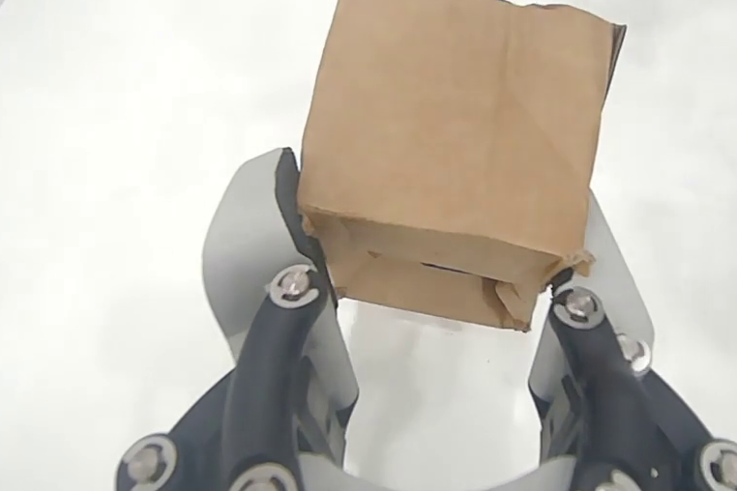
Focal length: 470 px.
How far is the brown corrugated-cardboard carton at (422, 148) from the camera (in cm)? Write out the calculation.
Physical size ≈ 6.9 cm
Edges: (305, 131), (590, 174)
Size in the image = √((590 - 305)² + (174 - 131)²) = 288 px
Depth = focal length · physical size / size in the image = 470 · 6.9 / 288 = 11.3 cm
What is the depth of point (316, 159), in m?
0.108
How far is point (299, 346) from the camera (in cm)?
8.2
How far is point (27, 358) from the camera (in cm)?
20.1
